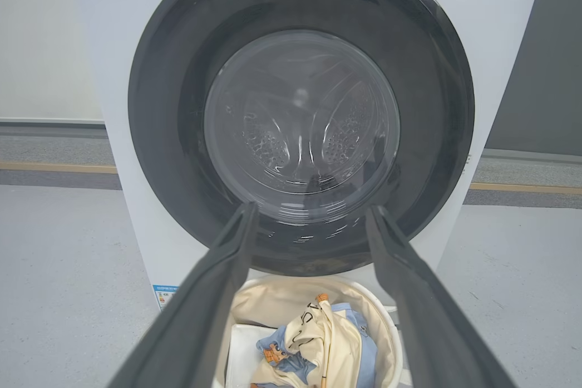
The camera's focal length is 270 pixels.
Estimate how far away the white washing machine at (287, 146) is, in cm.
43.8
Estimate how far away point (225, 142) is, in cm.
45.4
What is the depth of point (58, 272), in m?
0.756
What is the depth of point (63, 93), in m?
1.165
